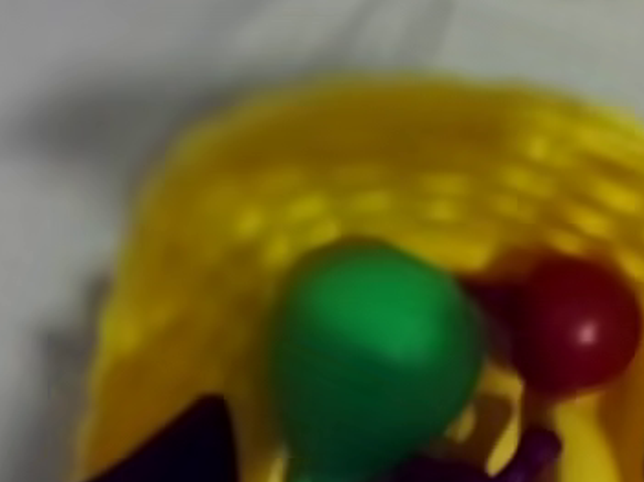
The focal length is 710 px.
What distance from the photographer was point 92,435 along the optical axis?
18.6 centimetres

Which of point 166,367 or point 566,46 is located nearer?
point 166,367

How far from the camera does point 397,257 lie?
220 millimetres

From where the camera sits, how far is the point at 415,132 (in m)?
0.200

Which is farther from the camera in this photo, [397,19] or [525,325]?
[397,19]

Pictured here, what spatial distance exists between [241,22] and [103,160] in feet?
0.300

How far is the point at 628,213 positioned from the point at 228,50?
200 millimetres

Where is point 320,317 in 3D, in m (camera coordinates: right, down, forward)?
(-0.001, 0.023, 0.213)

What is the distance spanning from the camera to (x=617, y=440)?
224 mm

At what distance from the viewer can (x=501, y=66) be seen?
0.310m

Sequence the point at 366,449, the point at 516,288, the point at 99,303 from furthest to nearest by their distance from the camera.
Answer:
1. the point at 99,303
2. the point at 516,288
3. the point at 366,449

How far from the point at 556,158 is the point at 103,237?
205 mm

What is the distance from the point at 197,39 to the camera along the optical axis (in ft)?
1.075

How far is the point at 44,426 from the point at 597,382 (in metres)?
0.235

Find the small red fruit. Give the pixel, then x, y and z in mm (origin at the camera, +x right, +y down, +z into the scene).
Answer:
(575, 325), at (82, 28, 220)

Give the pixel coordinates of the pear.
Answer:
(369, 352)

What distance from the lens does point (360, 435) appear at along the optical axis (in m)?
0.205

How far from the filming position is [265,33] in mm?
324

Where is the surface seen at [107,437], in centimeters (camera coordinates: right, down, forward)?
(-6.2, 5.5, 19.0)
